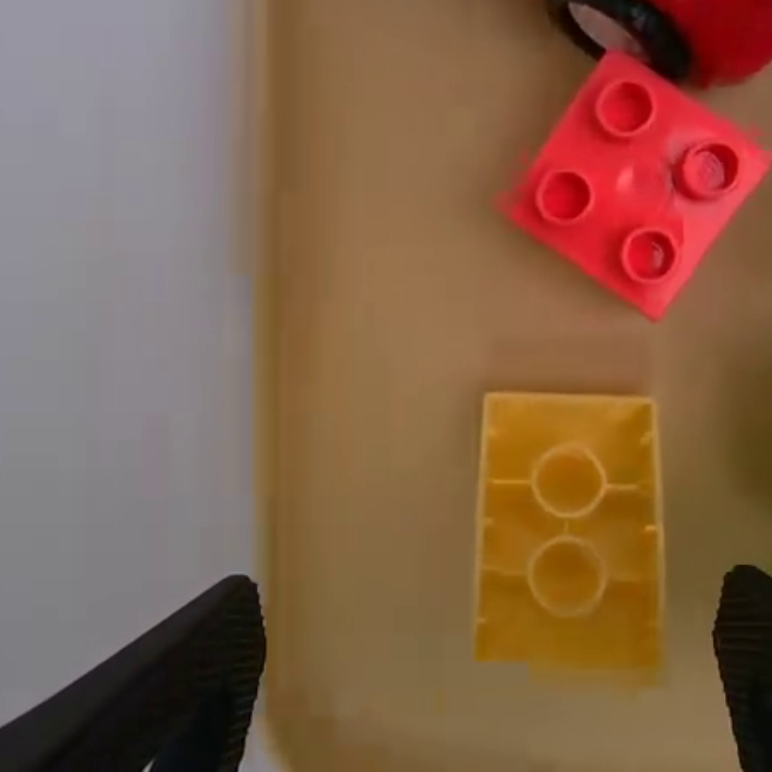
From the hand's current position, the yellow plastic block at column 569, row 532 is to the right.
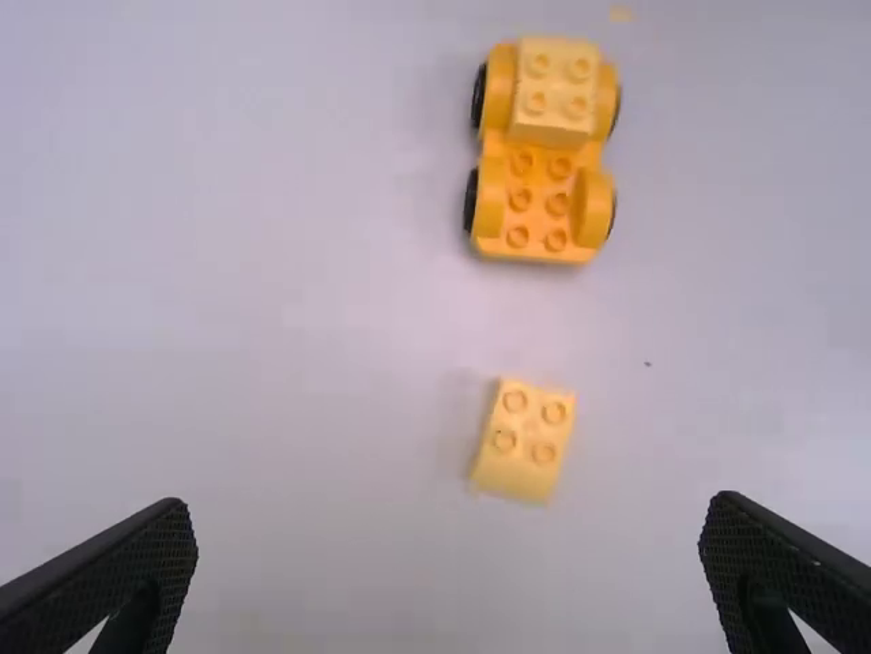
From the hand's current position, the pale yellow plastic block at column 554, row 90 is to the right.
